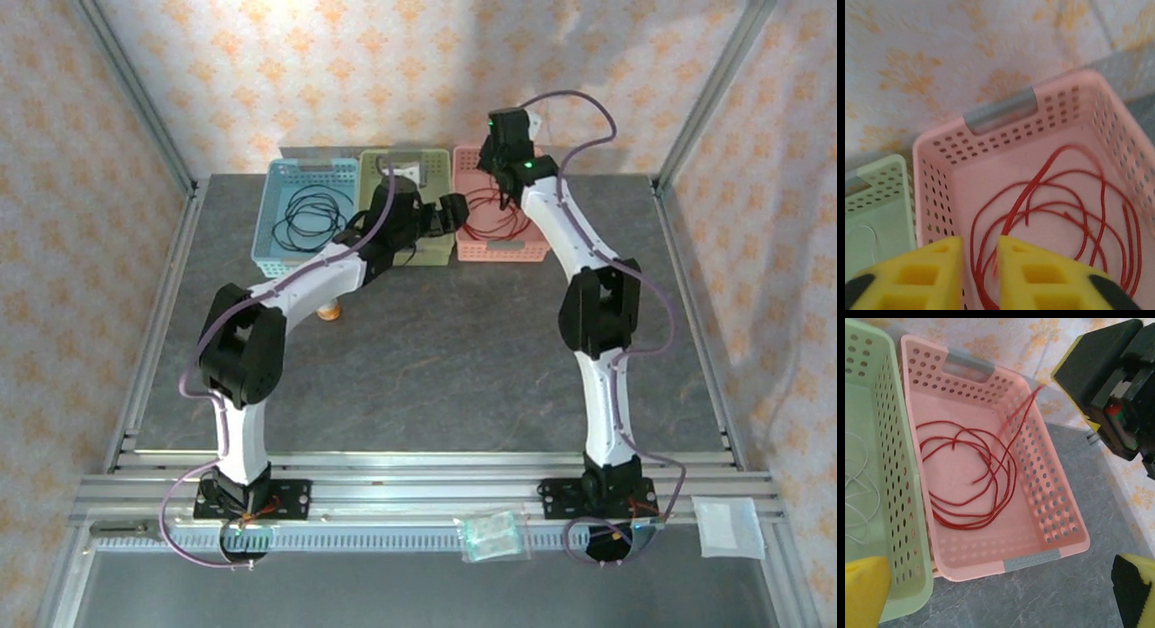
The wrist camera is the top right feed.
end effector approach distance the pink basket at pixel (1001, 111): 0.20 m
sideways move to the pink basket at pixel (1001, 111): 0.02 m to the right
